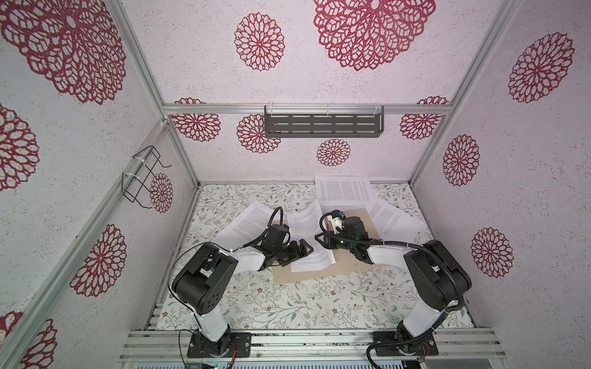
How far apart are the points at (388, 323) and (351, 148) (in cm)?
76.8
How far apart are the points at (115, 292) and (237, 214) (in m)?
0.53
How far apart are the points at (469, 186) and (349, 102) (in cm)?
57.9
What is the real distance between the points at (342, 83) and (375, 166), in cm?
49.3
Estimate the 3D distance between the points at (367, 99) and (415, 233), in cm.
62.0
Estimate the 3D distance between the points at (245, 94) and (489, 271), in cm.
111.4
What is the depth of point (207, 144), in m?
1.10
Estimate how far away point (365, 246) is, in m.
0.71
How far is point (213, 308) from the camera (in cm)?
50.3
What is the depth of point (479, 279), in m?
0.84
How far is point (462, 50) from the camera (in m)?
0.80
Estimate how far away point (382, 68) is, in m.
0.85
